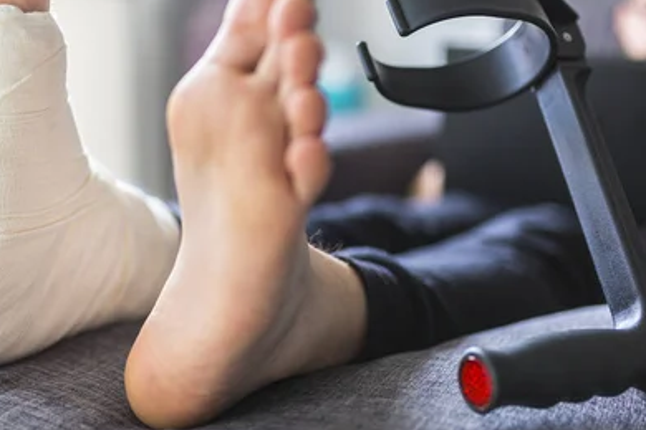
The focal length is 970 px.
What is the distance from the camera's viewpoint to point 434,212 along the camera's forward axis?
1208 mm

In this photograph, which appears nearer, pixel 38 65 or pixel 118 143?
pixel 38 65

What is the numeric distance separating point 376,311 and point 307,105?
233mm

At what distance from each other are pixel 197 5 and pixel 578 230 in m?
1.43

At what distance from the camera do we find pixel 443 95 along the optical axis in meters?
0.68

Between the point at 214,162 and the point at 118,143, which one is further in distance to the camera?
the point at 118,143

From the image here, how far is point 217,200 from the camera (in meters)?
0.57

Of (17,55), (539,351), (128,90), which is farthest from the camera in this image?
(128,90)

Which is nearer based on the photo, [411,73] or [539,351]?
[539,351]

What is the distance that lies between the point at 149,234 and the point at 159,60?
1609 mm

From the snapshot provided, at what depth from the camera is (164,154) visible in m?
2.37

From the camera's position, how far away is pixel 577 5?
1.75m

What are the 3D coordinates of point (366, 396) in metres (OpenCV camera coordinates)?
(0.03, 0.11, 0.60)

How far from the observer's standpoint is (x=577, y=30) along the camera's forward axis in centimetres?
67

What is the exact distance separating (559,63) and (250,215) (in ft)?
0.82

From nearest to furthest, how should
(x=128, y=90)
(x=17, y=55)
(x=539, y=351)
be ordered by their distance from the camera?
(x=539, y=351) → (x=17, y=55) → (x=128, y=90)

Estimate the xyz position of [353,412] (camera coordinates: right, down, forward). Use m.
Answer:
(0.02, 0.12, 0.57)

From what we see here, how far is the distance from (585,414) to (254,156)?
0.25 m

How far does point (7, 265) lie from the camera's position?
64 centimetres

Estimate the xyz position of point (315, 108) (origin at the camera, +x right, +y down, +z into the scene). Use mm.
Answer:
(-4, -59, 531)

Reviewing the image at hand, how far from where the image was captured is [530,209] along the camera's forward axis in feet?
3.93

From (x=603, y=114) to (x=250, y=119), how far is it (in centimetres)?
78

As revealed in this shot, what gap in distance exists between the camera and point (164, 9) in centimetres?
227
